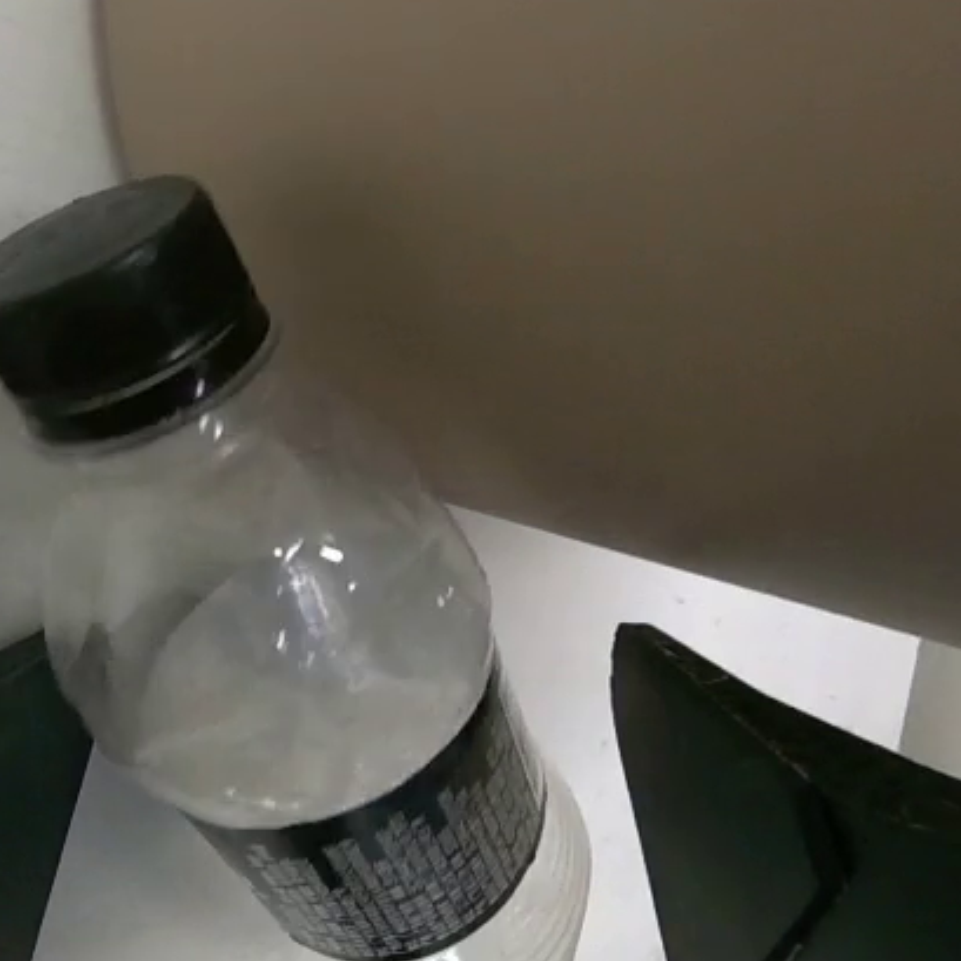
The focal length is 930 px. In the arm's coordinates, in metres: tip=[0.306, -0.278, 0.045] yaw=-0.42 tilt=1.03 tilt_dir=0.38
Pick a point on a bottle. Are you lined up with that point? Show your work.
Bottle: pixel (273, 647)
Going straight down, the gripper lands at: (350, 641)
Offset right in the picture ≈ -0.037 m
Offset up in the picture ≈ 0.014 m
Picture right, in the arm's axes = (cos(yaw), sin(yaw)) = (cos(-0.42), sin(-0.42)) = (0.913, -0.408)
Picture up, in the arm's axes = (-sin(yaw), cos(yaw)) = (0.408, 0.913)
Move = offset right × picture right + offset up × picture up = -0.037 × (0.913, -0.408) + 0.014 × (0.408, 0.913) = (-0.028, 0.028) m
Goal = tip + move = (0.306, -0.278) + (-0.028, 0.028) = (0.278, -0.250) m
Length of the move = √((-0.028)² + 0.028²) = 0.040 m
Lined up (within 0.02 m)? 0.040 ≥ 0.02, so no
